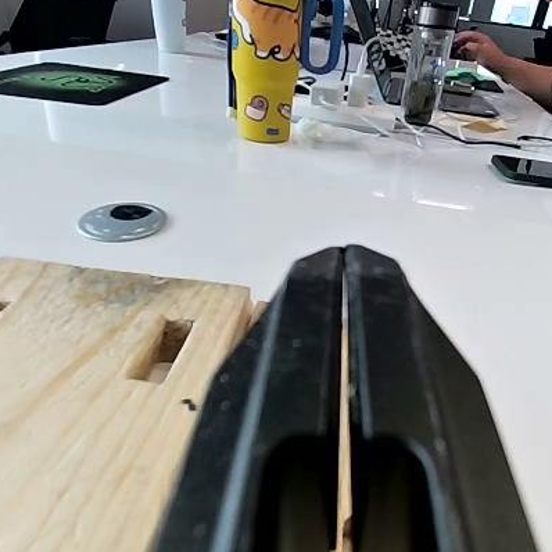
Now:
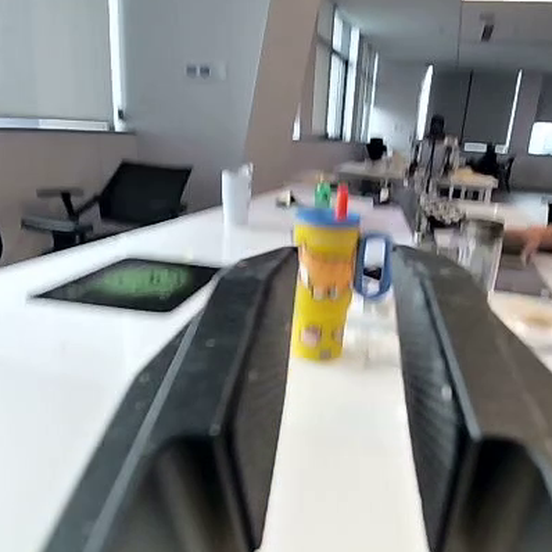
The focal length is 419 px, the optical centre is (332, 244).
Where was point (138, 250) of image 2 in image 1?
[59, 59]
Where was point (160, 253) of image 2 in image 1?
[85, 63]
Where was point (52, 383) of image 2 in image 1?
out of view
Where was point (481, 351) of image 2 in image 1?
on the gripper
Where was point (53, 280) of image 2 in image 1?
out of view
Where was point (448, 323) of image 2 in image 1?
on the gripper
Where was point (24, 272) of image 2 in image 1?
out of view
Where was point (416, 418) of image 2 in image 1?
on the gripper
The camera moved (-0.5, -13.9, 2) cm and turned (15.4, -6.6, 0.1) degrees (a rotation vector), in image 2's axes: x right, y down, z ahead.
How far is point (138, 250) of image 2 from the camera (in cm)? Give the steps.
Match in image 1: (59, 59)
Lens distortion: small
With the camera's turn undone = (59, 59) rotated by (-15.4, 6.6, -0.1) degrees = (140, 189)
Disparity in y = 189 - 250 = -61 px
Pixels from centre = 189 - 244 = -55 px
Depth = (focal length * move down - pixels from centre * move ahead) / disparity = (419 * (-13.9) - (-55) * 2) / (-61) = (-5824.1 - (-110)) / (-61) = -5714.1 / (-61) = 93.7 cm
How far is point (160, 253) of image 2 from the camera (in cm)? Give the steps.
Match in image 1: (85, 63)
Lens distortion: small
With the camera's turn undone = (85, 63) rotated by (-15.4, 6.6, -0.1) degrees = (161, 192)
Disparity in y = 192 - 253 = -61 px
Pixels from centre = 192 - 244 = -52 px
Depth = (focal length * move down - pixels from centre * move ahead) / disparity = (419 * (-13.9) - (-52) * 2) / (-61) = (-5824.1 - (-104)) / (-61) = -5720.1 / (-61) = 93.8 cm
